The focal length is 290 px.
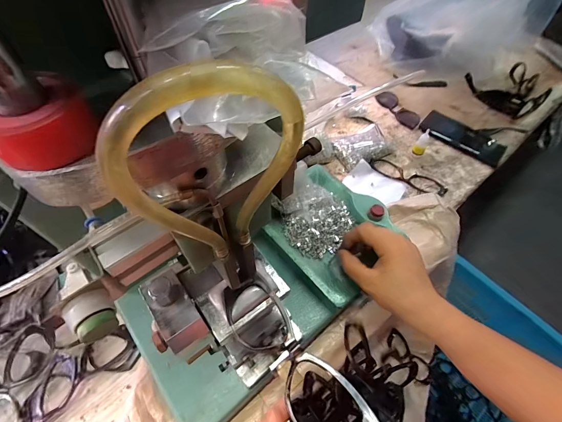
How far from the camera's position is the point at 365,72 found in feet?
3.918

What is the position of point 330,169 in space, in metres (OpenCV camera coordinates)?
(0.111, -0.094, 0.662)

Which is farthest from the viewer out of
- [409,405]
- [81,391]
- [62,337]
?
[409,405]

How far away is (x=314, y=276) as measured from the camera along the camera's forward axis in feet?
1.285

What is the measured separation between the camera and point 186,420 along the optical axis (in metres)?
0.325

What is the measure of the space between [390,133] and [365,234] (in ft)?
1.860

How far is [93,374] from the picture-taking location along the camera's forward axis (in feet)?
1.274

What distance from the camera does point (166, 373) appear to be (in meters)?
0.342

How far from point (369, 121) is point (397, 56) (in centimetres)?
47.9

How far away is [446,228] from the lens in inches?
22.74

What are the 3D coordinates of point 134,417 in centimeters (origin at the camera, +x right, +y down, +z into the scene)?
(-17.2, 24.3, 34.8)

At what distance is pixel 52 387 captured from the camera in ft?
1.260

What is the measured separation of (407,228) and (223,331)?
1.483ft

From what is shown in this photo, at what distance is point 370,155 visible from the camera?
0.685 m

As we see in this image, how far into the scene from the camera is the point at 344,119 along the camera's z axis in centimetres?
79.9

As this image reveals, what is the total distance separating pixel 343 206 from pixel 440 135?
82.8 centimetres

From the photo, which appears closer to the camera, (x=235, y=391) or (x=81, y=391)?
(x=235, y=391)

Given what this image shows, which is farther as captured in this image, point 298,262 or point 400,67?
point 400,67

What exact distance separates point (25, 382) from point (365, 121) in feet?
2.816

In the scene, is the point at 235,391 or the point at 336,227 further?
the point at 336,227

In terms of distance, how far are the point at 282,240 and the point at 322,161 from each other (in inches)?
11.34

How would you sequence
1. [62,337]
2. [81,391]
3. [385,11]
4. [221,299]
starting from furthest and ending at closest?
1. [385,11]
2. [62,337]
3. [81,391]
4. [221,299]

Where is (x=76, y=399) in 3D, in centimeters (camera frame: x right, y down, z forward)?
(-26.3, 24.2, 37.9)
